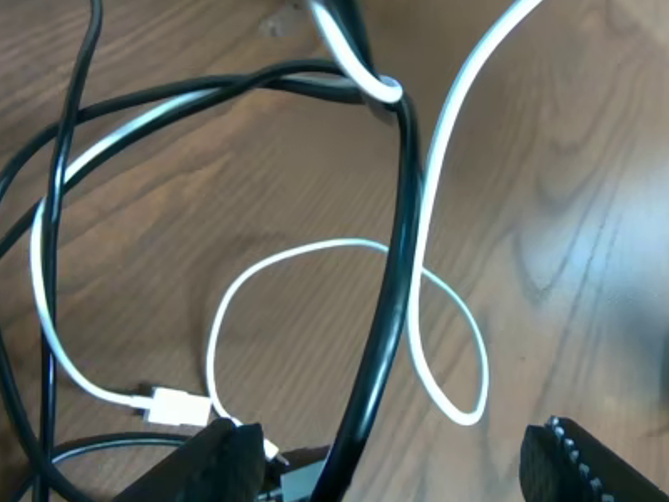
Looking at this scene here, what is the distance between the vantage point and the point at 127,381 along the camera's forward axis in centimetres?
23.7

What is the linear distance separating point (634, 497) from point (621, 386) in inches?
14.31

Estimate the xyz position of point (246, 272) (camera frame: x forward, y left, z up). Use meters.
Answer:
(0.284, 0.044, -0.011)

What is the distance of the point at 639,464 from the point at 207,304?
30.5cm

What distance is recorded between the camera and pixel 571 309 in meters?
0.388

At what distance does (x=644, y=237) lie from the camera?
1.584 ft

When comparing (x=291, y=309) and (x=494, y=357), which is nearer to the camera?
(x=291, y=309)

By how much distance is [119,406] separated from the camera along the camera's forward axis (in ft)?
0.759

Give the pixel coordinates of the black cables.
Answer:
(399, 242)

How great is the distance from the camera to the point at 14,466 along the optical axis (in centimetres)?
20.8

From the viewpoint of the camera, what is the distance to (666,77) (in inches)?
27.63

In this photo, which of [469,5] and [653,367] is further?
[469,5]

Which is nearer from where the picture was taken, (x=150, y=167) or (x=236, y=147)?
(x=150, y=167)

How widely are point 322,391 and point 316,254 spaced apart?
0.077m

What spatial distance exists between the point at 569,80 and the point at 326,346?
438 mm

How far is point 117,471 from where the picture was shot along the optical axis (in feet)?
0.723

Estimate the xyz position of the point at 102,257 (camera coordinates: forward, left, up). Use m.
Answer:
(0.256, 0.103, -0.003)

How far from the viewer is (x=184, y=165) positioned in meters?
0.297
